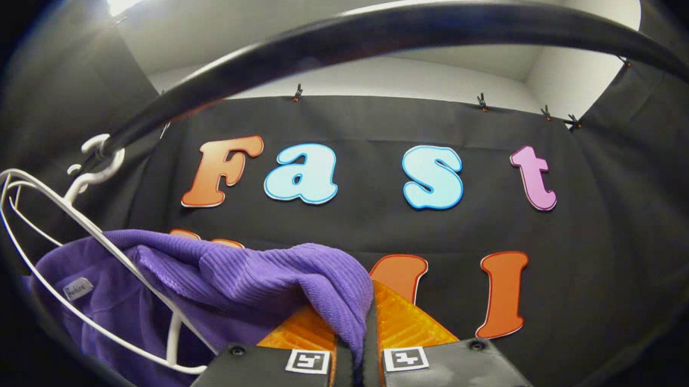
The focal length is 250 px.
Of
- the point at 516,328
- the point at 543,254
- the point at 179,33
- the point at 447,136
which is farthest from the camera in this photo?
the point at 179,33

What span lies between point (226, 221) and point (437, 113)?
895 millimetres

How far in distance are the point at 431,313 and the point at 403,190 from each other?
40.0cm

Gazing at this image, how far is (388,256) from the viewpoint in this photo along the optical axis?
1.975ft

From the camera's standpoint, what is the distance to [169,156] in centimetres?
89.4

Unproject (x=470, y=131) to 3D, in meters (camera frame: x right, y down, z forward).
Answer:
(0.480, -0.260, 0.808)

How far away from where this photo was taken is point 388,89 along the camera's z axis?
1538mm

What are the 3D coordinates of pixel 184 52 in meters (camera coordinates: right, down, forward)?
(-1.672, -1.588, 1.686)

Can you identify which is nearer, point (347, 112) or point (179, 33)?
point (347, 112)

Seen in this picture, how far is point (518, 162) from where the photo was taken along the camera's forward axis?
28.19 inches

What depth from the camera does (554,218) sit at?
59.2cm

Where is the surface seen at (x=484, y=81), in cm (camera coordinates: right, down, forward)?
(119.5, -106.4, 161.7)

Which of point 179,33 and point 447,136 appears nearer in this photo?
point 447,136

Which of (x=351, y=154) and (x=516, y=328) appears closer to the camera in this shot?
(x=516, y=328)

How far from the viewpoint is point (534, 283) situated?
1.641 ft

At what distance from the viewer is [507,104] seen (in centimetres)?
146.3

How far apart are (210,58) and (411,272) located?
8.604 ft

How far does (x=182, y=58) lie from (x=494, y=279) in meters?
3.071

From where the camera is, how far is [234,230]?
2.263 feet

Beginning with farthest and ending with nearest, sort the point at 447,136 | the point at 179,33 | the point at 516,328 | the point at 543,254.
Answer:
the point at 179,33 → the point at 447,136 → the point at 543,254 → the point at 516,328

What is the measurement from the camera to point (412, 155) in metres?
0.759

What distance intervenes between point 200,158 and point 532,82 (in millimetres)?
2774

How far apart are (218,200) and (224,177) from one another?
0.356 ft
